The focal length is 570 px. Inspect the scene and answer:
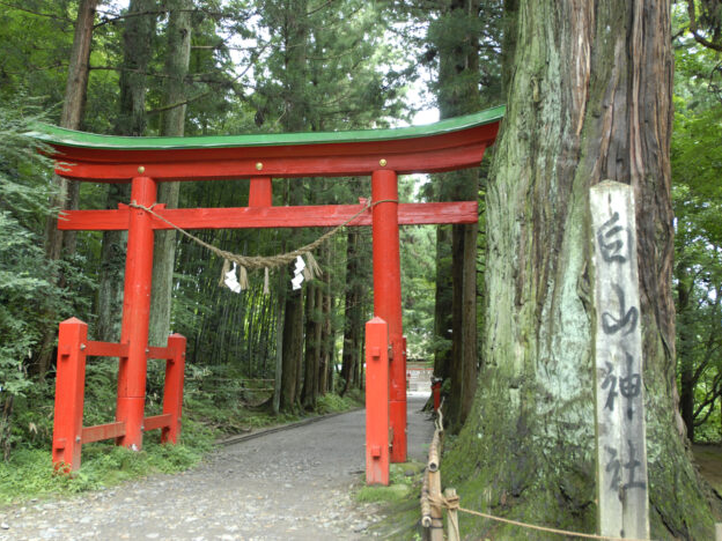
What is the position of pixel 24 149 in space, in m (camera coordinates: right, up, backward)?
(-3.72, 1.34, -6.32)

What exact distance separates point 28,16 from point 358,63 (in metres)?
8.35

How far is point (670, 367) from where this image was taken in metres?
3.60

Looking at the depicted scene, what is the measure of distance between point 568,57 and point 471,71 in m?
6.34

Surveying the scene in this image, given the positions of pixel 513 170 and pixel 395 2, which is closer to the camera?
pixel 513 170

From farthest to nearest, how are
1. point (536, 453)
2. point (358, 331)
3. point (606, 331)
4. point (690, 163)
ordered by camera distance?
point (358, 331) → point (690, 163) → point (536, 453) → point (606, 331)

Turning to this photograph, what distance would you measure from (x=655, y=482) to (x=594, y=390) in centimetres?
124

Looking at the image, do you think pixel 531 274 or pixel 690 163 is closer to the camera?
pixel 531 274

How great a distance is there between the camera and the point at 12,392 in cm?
548

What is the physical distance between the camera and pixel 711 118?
28.6 ft

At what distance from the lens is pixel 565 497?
333 cm

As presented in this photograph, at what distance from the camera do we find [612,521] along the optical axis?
248 cm

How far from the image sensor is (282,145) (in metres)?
7.16

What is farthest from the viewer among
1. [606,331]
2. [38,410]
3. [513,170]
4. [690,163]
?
[690,163]

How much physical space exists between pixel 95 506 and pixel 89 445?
1906 mm

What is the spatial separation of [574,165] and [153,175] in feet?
18.4

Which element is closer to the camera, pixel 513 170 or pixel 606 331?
pixel 606 331

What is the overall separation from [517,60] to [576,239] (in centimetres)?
160

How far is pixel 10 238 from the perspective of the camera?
19.3 ft

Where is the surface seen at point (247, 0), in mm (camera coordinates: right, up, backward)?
(-2681, 6355, -13476)

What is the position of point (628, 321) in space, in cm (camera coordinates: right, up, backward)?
(118, -23, -253)

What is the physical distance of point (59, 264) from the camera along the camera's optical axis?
7.14m

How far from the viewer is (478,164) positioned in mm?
7130
